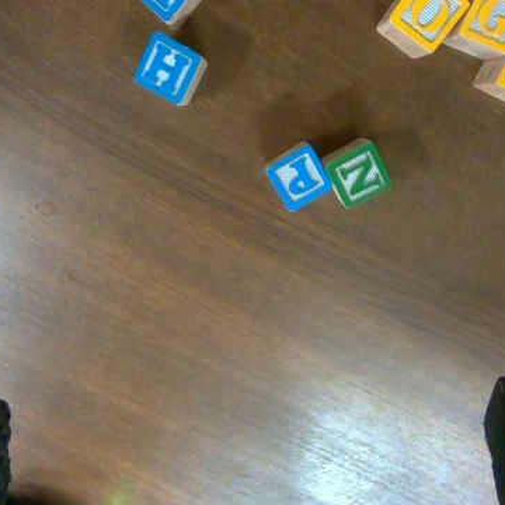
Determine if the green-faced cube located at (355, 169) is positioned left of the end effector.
No
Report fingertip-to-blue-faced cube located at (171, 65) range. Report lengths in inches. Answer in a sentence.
The Euclidean distance from the gripper fingertips to the blue-faced cube located at (171, 65) is 8.4 inches.
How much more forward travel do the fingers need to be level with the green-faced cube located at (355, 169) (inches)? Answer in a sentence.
For the fingertips to be even with the green-faced cube located at (355, 169), the arm must advance 7.4 inches.
